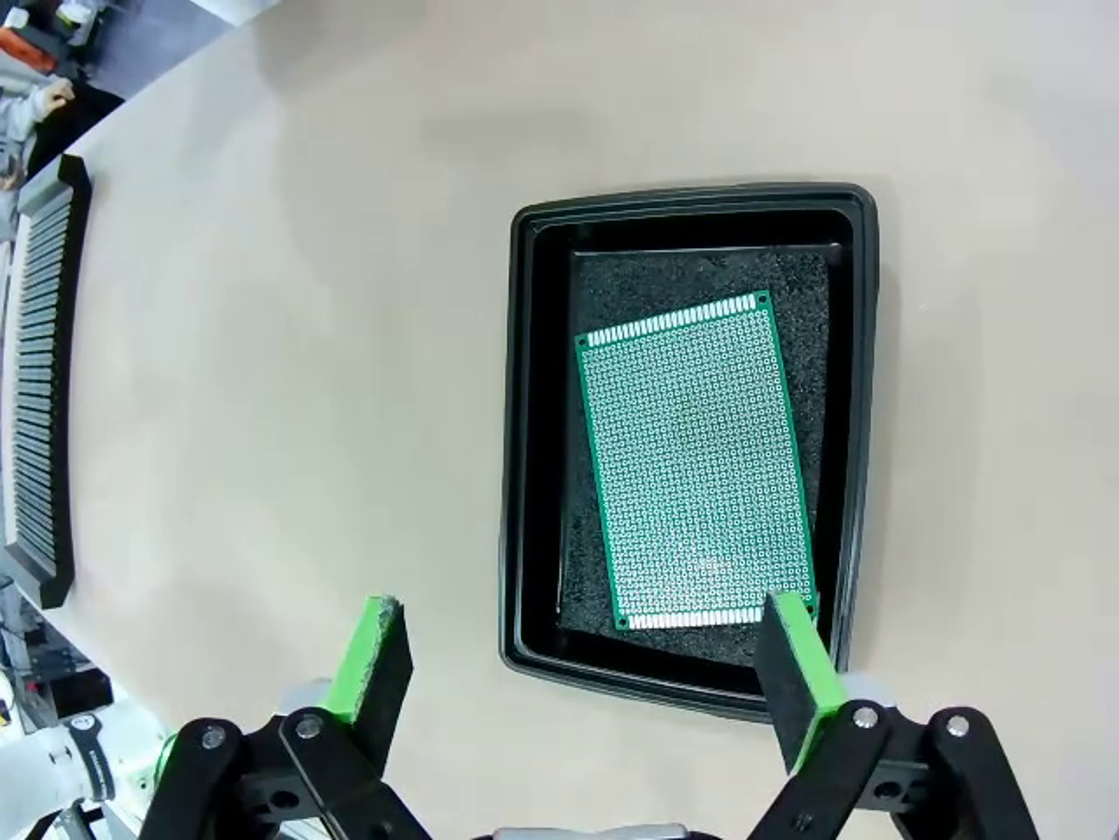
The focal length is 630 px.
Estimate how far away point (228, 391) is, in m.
0.371
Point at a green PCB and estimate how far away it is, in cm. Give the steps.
Location: (686, 394)
Opposite edges: (674, 313), (718, 623)
Apparent size = √((718 - 674)² + (623 - 313)²) = 313 px
Actual size ≈ 11.9 cm
Distance = focal length × actual size / apparent size = 630 × 11.9 / 313 = 24.0 cm
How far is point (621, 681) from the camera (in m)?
0.229
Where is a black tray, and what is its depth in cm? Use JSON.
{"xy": [829, 219], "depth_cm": 19.6}
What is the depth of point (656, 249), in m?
0.236
